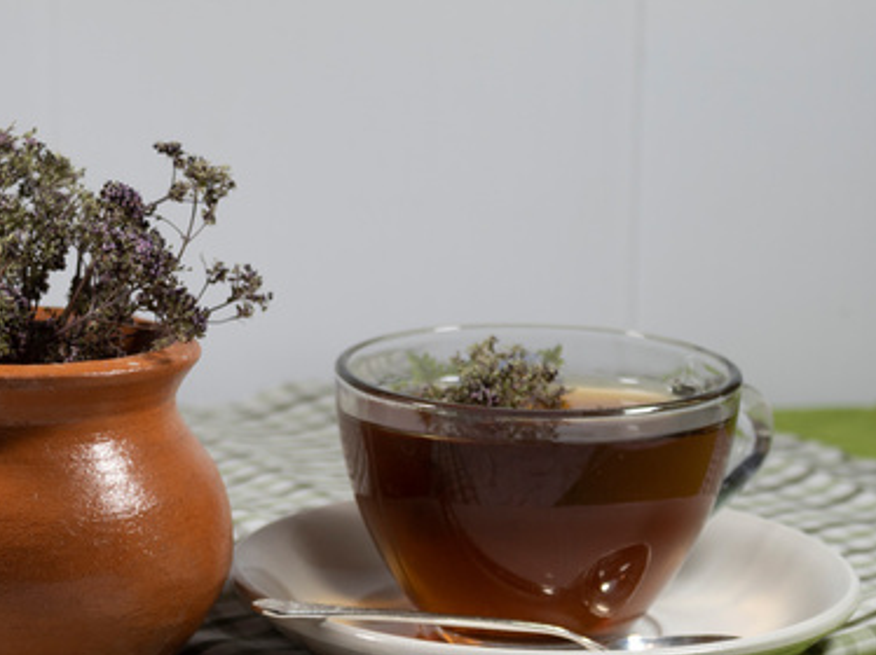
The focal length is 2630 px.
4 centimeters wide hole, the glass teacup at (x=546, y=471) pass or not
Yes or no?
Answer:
no
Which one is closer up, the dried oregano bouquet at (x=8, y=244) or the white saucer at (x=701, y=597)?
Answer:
That's the dried oregano bouquet.
